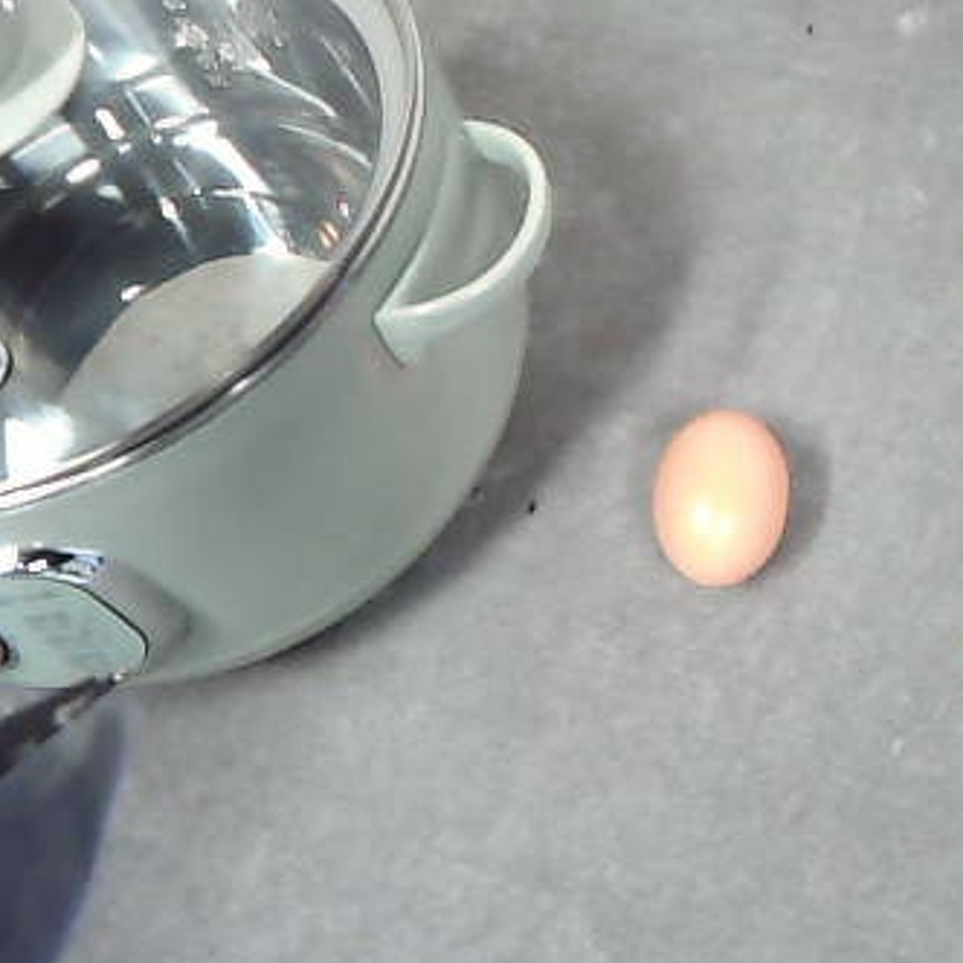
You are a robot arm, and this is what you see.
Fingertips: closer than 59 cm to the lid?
yes

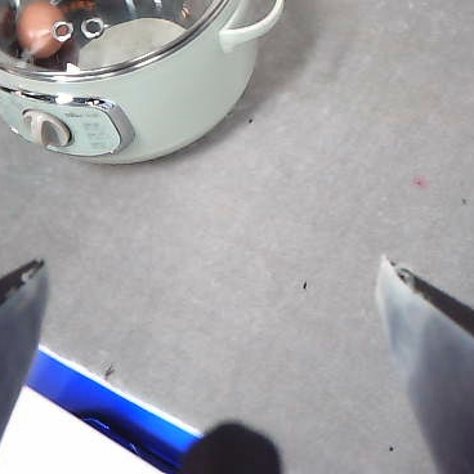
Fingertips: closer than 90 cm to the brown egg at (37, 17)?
yes

